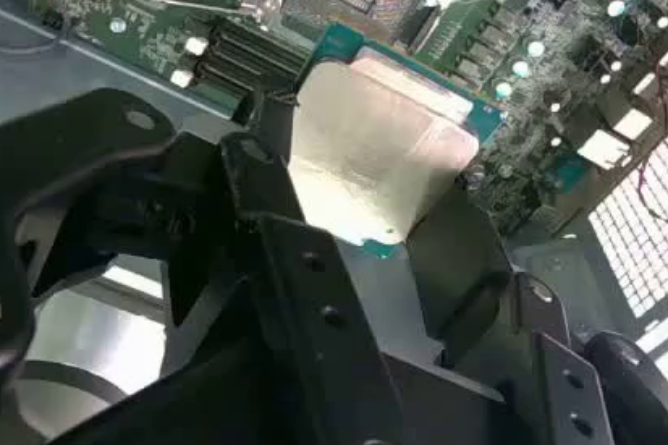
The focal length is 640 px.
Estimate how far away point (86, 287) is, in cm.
23.1
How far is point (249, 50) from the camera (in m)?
0.333
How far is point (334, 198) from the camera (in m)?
0.154
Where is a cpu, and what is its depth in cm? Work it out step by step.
Pixel: (367, 154)
Opposite edges: (295, 107), (447, 186)
Span in pixels = √((447 - 295)² + (186 - 107)²) = 171 px
True span ≈ 4.0 cm
Depth = focal length × true span / span in pixels = 640 × 4.0 / 171 = 15.0 cm
